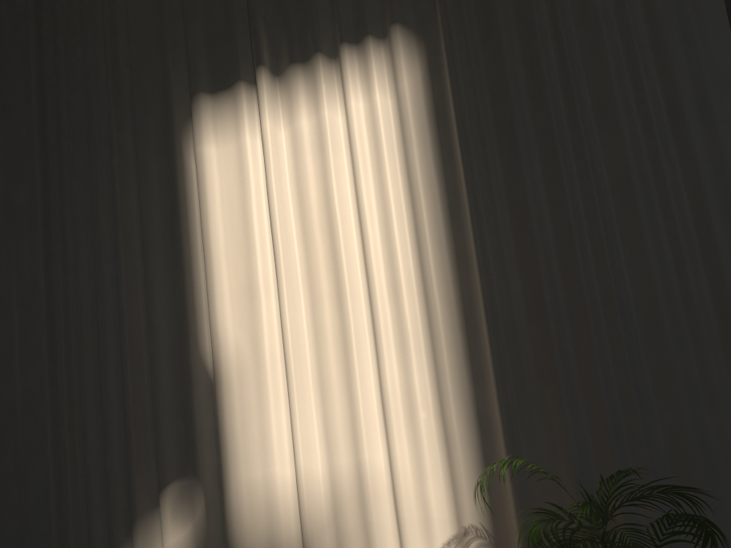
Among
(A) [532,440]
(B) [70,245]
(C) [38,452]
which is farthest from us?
(B) [70,245]

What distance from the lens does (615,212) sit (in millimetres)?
4299

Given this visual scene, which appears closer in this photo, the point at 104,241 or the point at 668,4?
the point at 668,4

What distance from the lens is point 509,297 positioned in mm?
4374

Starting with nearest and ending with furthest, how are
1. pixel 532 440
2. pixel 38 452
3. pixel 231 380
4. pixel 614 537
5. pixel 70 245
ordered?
pixel 614 537
pixel 532 440
pixel 231 380
pixel 38 452
pixel 70 245

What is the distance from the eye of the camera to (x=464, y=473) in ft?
13.7

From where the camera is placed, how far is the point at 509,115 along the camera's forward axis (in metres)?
4.65

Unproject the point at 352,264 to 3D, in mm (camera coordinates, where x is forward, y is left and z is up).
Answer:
(4843, 88, 61)

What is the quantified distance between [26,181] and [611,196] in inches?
184

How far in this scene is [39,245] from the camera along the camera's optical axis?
5796mm

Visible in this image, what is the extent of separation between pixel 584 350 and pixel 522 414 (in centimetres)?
52

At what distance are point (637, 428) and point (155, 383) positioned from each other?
130 inches

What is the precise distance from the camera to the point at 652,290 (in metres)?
4.08

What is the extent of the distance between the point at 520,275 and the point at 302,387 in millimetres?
1599

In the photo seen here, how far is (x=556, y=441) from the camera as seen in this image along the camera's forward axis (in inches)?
161

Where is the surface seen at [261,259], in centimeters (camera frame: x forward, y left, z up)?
(509, 74, 10)

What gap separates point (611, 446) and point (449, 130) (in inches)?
88.9

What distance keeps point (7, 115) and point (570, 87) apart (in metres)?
4.72

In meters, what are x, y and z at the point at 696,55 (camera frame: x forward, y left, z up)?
(4.36, -1.91, 1.24)

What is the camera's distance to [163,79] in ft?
19.0

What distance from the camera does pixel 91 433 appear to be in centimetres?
526

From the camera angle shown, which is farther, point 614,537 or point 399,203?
point 399,203

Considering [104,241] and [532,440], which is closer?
[532,440]
